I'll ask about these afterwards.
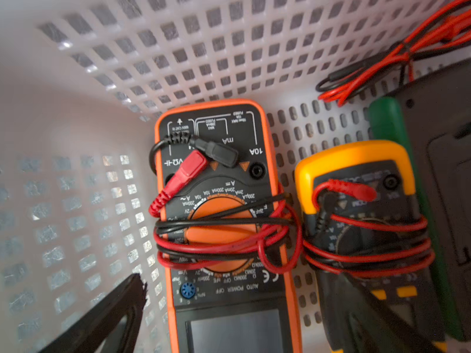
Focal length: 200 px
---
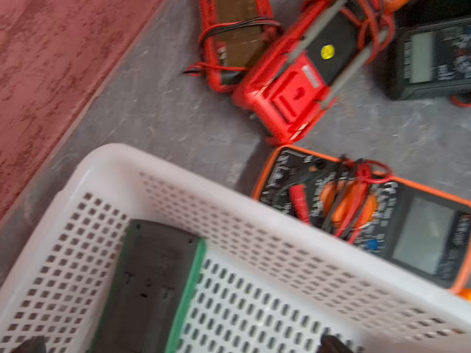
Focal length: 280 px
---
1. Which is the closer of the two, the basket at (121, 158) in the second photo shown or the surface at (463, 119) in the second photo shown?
The basket at (121, 158) in the second photo shown, I think.
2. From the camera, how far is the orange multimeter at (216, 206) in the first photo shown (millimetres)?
It's 118 mm away.
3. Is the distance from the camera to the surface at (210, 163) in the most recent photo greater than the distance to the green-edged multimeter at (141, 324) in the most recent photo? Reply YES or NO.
YES
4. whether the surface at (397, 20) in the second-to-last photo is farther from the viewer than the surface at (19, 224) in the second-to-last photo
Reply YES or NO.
YES
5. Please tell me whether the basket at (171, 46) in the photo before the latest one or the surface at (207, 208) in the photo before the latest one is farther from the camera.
The surface at (207, 208) in the photo before the latest one sits farther back.
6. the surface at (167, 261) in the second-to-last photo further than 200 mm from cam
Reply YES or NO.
NO
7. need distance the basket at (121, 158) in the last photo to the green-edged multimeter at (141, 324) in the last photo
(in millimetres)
~147 mm
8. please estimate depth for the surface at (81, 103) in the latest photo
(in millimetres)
Roughly 395 mm from the viewpoint.
